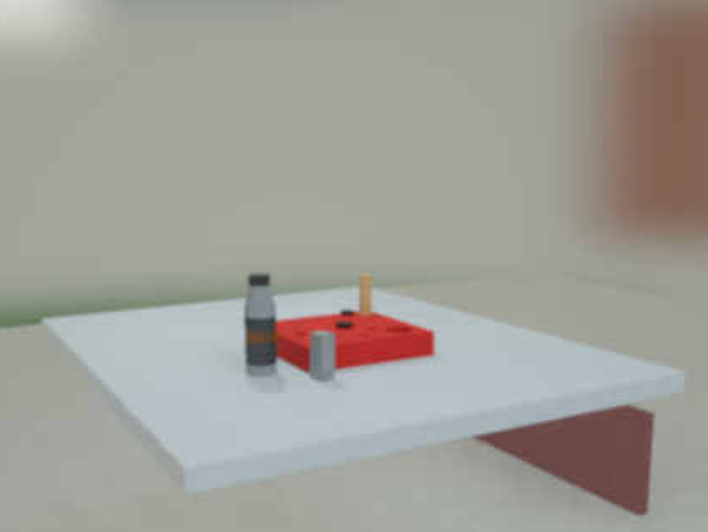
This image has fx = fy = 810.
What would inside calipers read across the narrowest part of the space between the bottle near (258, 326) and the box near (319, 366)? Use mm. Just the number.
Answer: 51
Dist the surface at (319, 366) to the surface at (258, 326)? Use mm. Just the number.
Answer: 97
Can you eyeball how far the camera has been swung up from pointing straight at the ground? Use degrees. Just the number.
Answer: 82
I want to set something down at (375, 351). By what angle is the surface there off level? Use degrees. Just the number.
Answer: 90
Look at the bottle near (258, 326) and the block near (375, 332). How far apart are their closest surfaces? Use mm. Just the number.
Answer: 31
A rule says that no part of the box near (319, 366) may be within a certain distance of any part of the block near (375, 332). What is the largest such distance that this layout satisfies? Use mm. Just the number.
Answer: 17
